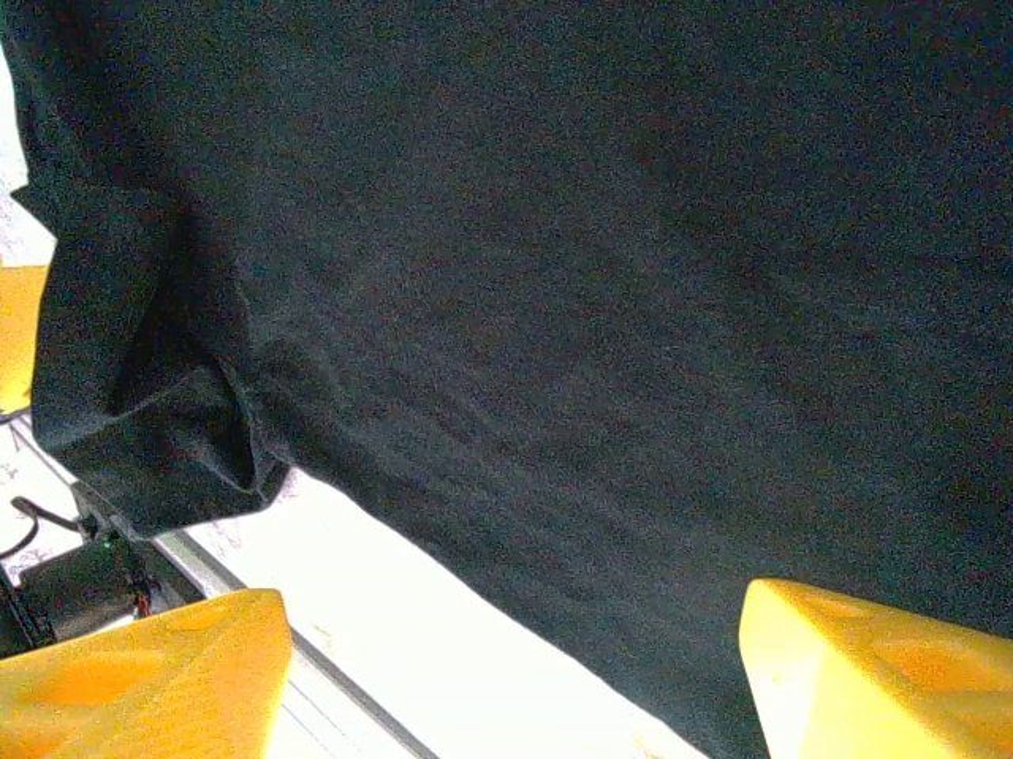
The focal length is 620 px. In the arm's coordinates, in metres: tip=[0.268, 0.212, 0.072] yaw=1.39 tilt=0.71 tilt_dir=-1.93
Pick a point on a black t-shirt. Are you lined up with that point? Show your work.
Black t-shirt: at (624, 296)
Going straight down, the gripper lands at: (681, 475)
Error right in the picture ~ -0.014 m
Error up in the picture ~ 0.038 m
Picture right, in the arm's axes = (cos(yaw), sin(yaw)) = (cos(1.39), sin(1.39)) = (0.180, 0.984)
Picture up, in the arm's axes = (-sin(yaw), cos(yaw)) = (-0.984, 0.180)
Move = error right * picture right + error up * picture up = -0.014 * (0.180, 0.984) + 0.038 * (-0.984, 0.180) = (-0.040, -0.007) m
Target = tip + move = (0.268, 0.212) + (-0.040, -0.007) = (0.228, 0.205) m
Distance to move = sqrt((-0.040)**2 + (-0.007)**2) = 0.041 m
Lined up (within 0.02 m)? 0.041 >= 0.02, so no
